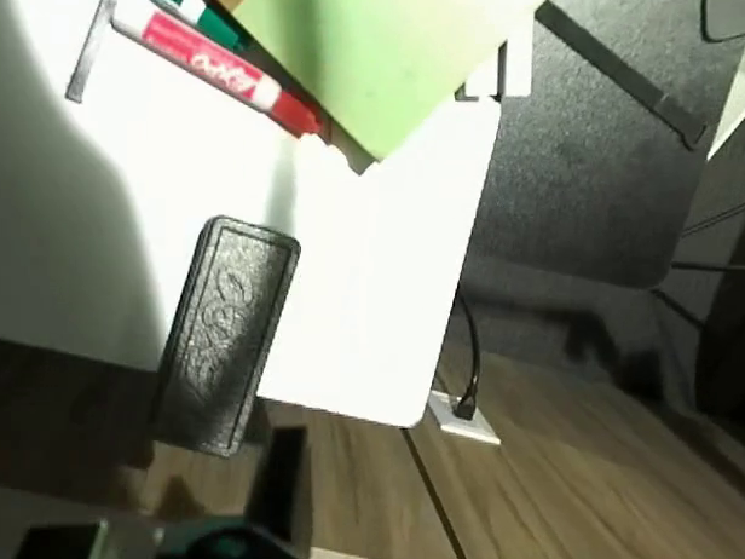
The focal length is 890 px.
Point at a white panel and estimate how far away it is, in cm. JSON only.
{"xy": [375, 328], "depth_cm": 50.9}
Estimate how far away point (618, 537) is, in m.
0.977
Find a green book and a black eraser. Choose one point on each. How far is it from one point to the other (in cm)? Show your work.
Green book: pixel (399, 38), depth ≈ 46.2 cm
Black eraser: pixel (226, 340), depth ≈ 47.9 cm
Difference in the image plane ≈ 18.3 cm
Depth difference = 47.9 − 46.2 = 1.7 cm
Total distance = √(difference in the image plane² + depth difference²) = √(18.3² + 1.7²) = 18.4 cm
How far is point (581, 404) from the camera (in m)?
1.483
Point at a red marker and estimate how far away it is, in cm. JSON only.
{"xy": [212, 58], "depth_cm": 46.8}
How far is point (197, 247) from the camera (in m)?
0.488
